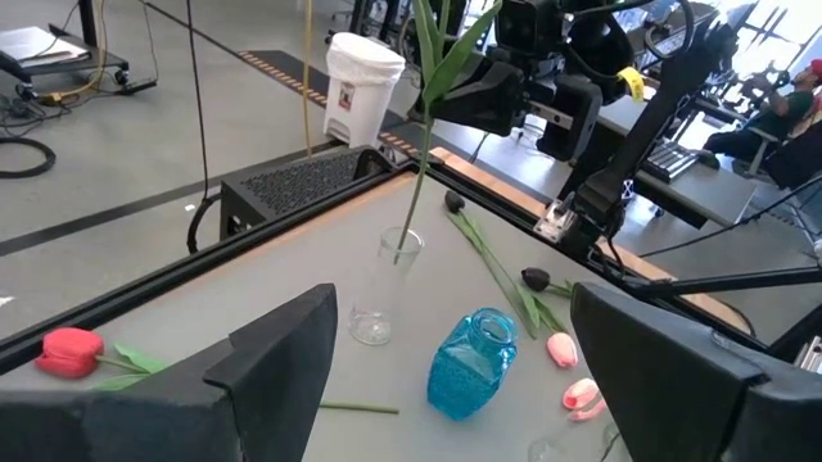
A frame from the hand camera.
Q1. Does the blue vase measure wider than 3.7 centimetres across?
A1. Yes

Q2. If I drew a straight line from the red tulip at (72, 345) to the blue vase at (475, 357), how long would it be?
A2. Approx. 35.9 centimetres

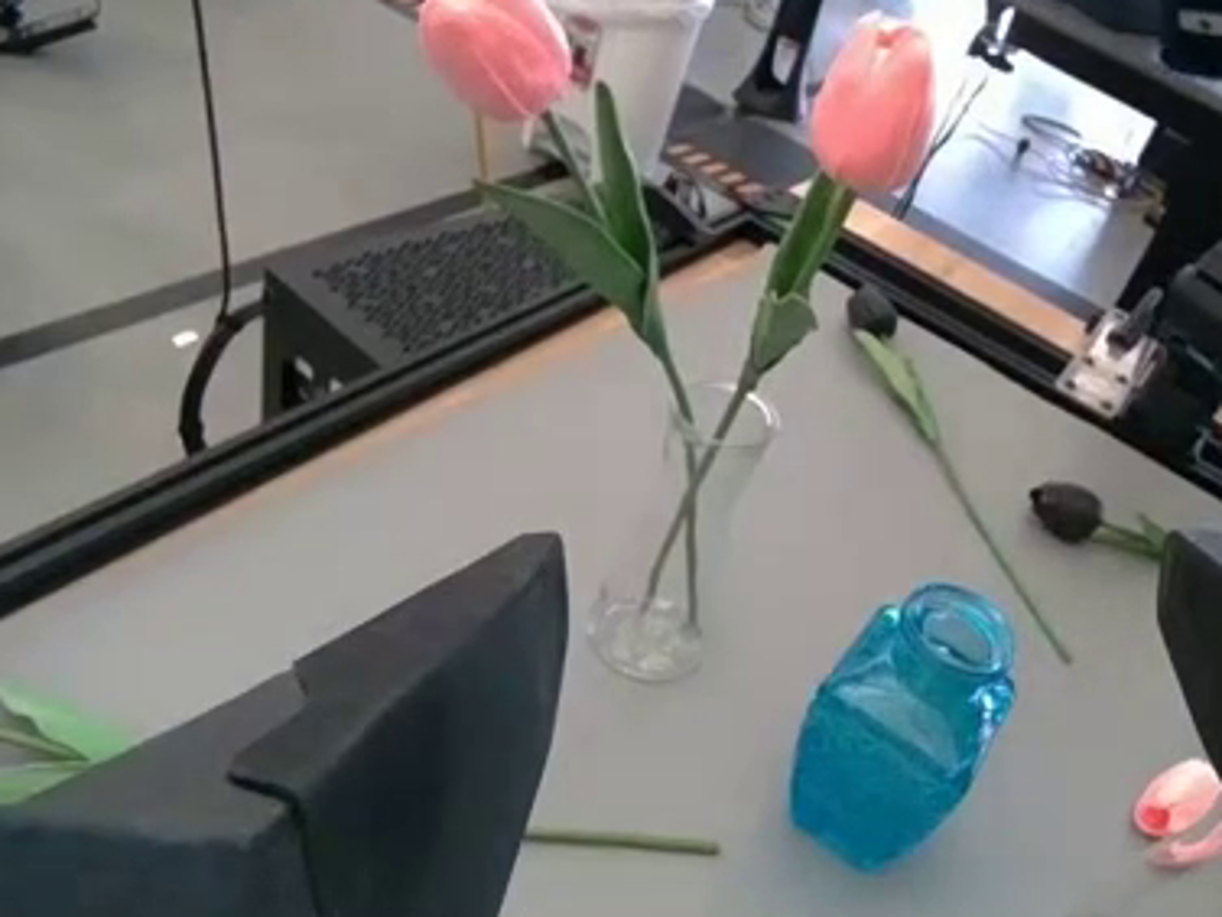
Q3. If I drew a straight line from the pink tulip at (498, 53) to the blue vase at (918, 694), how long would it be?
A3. Approx. 26.3 centimetres

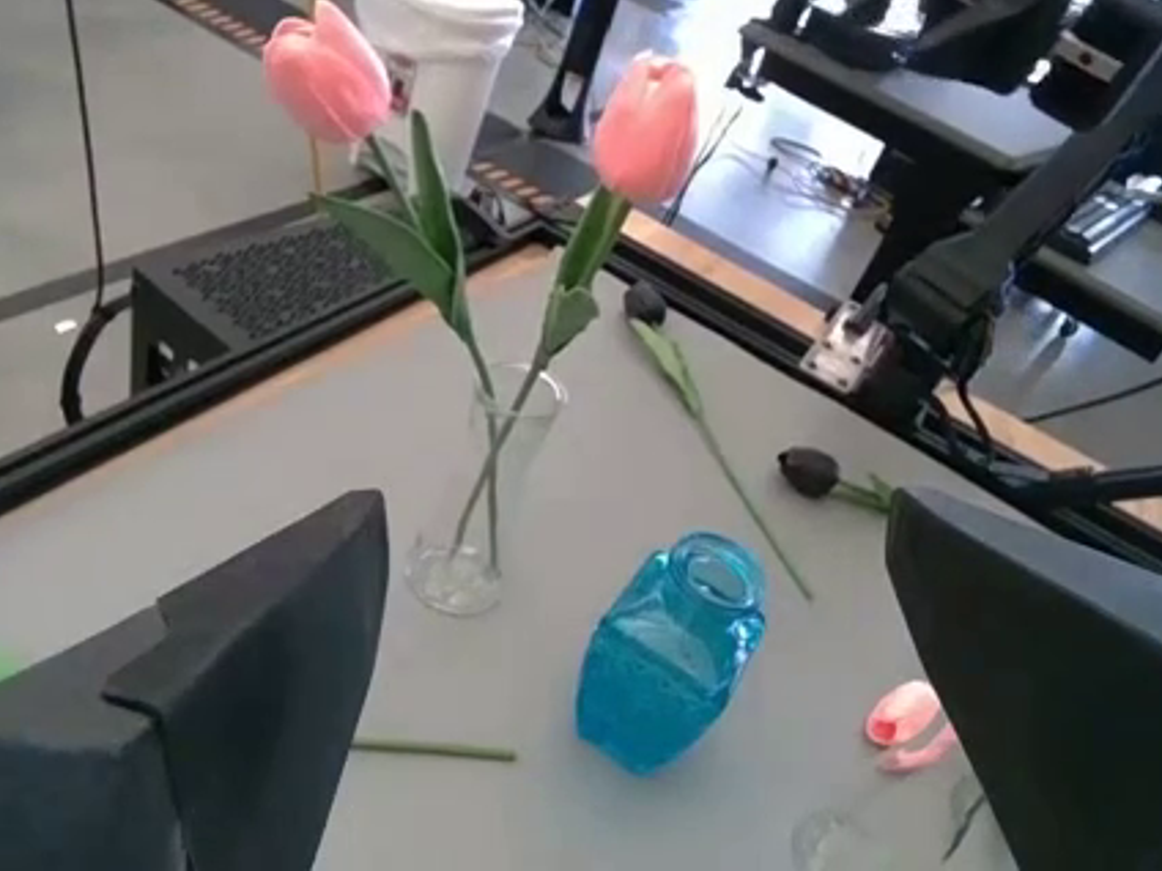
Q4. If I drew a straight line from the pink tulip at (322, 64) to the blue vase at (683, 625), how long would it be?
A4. Approx. 26.9 centimetres

